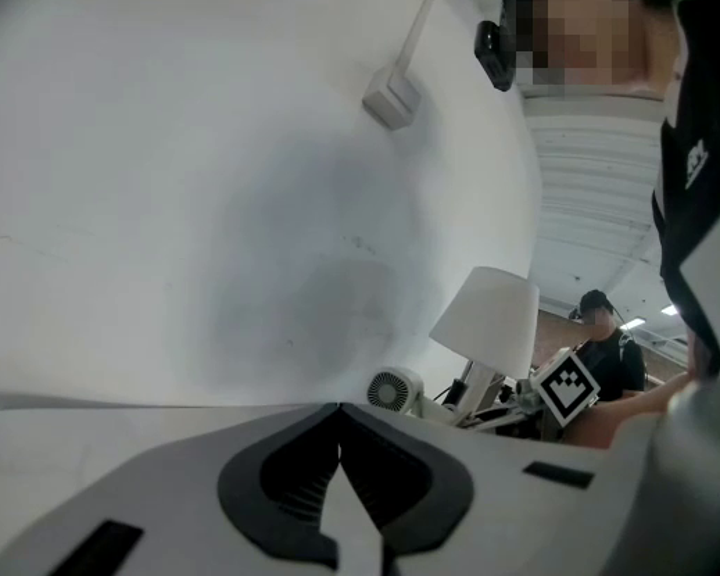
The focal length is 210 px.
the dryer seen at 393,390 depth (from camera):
266 millimeters.
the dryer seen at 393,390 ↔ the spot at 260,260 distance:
250 millimeters.
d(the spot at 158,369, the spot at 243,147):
297 millimeters.
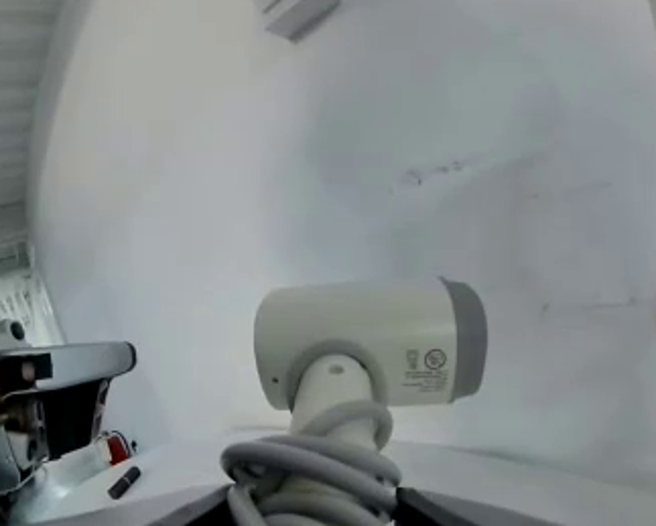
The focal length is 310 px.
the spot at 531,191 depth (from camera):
245 millimeters.
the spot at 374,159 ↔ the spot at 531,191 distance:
157 millimeters.
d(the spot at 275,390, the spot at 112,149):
883 millimeters.
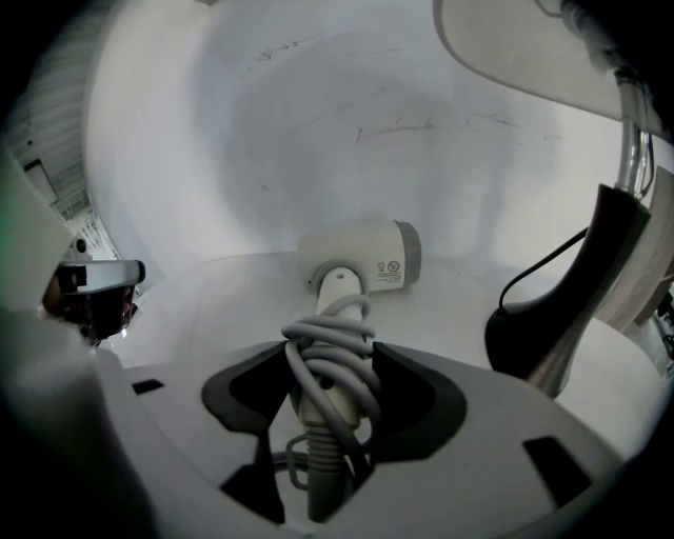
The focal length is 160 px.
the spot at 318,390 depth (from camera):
69 millimeters.
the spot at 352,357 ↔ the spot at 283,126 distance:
264 millimeters.
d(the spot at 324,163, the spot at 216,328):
266 millimeters.
